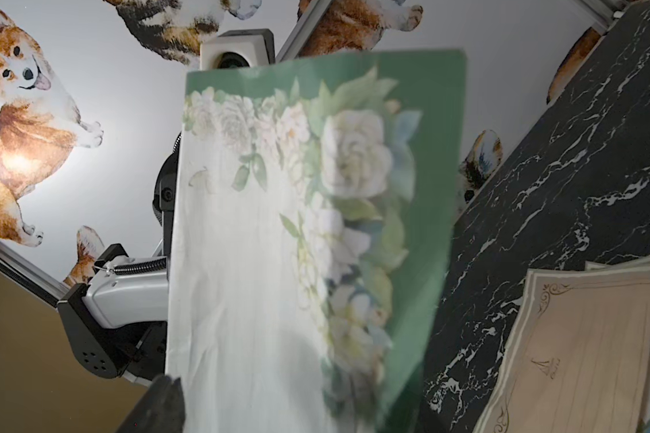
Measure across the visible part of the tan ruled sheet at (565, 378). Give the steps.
Actual span ≈ 12.8 cm
Edges: (501, 366), (642, 393)
Span in the image = √((642 − 501)² + (393 − 366)²) = 144 px
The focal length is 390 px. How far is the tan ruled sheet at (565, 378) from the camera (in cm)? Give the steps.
Distance = focal length × actual span ÷ span in the image = 390 × 12.8 ÷ 144 = 34.7 cm
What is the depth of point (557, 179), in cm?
52.2
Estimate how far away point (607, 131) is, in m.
0.49
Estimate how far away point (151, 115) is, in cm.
75.8
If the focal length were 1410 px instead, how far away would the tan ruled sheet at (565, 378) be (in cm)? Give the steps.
Distance = focal length × actual span ÷ span in the image = 1410 × 12.8 ÷ 144 = 125.3 cm
